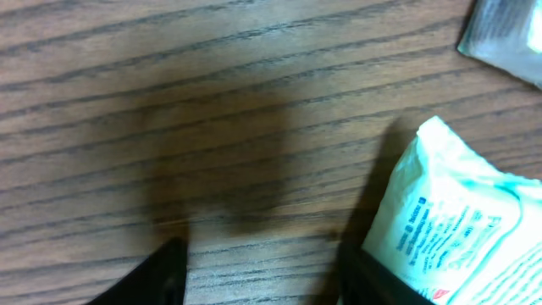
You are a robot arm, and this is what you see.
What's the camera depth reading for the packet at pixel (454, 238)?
The packet at pixel (454, 238) has a depth from the camera of 0.075 m.
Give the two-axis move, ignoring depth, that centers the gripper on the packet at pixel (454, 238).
Depth aside, aligning with the packet at pixel (454, 238) needs a move of 0.051 m right and 0.018 m up.
